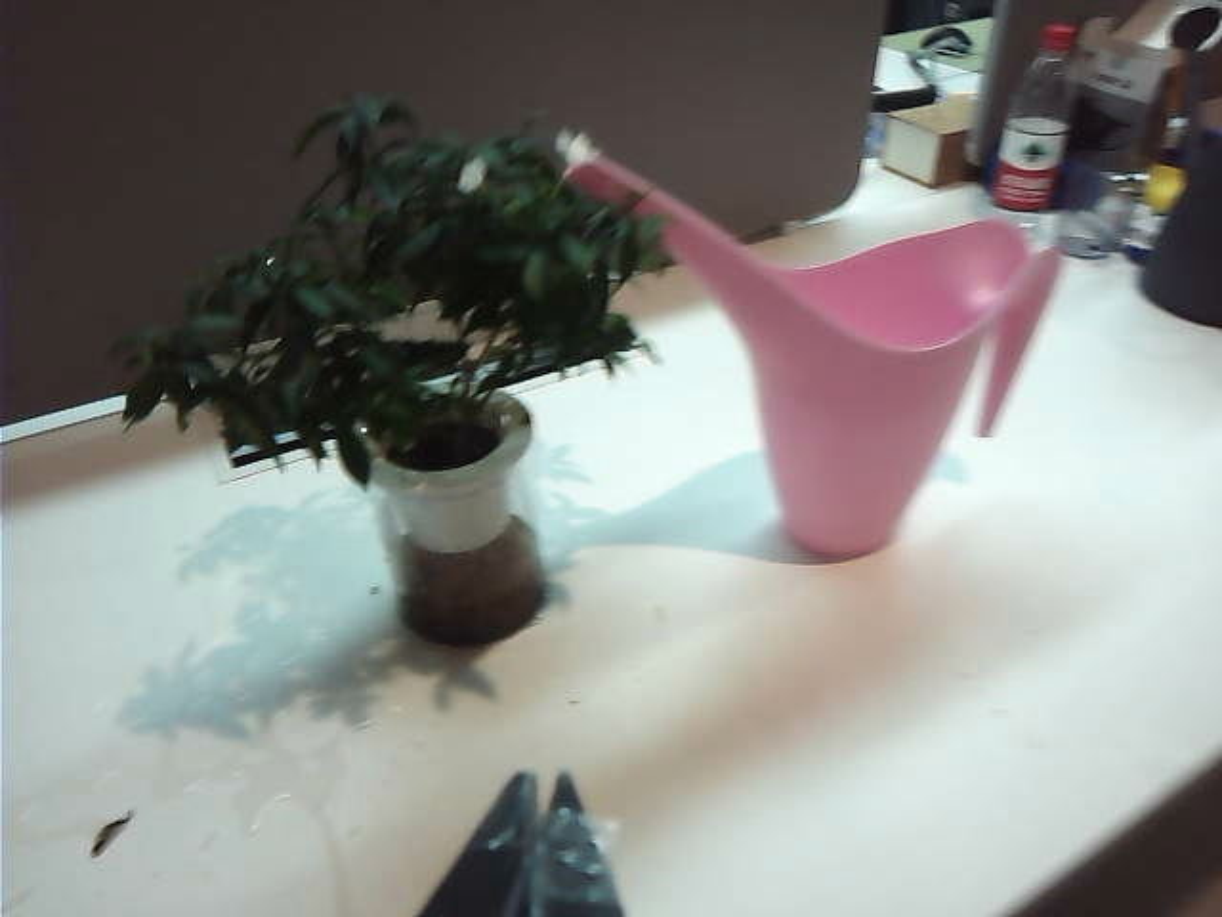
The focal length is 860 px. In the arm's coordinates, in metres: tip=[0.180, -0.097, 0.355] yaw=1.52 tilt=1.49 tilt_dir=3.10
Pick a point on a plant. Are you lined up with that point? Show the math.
Plant: pixel (464, 239)
Where the gripper would land if it went straight down: below the image
Gap right in the image ≈ -0.069 m
Gap up in the image ≈ 0.318 m
Image right, in the arm's axes = (cos(yaw), sin(yaw)) = (cos(1.52), sin(1.52)) = (0.051, 0.999)
Image up, in the arm's axes = (-sin(yaw), cos(yaw)) = (-0.999, 0.051)
Move = gap right * image right + gap up * image up = -0.069 * (0.051, 0.999) + 0.318 * (-0.999, 0.051) = (-0.321, -0.053) m
Goal = tip + move = (0.180, -0.097) + (-0.321, -0.053) = (-0.141, -0.150) m
Length of the move = sqrt((-0.321)^2 + (-0.053)^2) = 0.325 m
Lined up (within 0.02 m)? 0.325 >= 0.02, so no
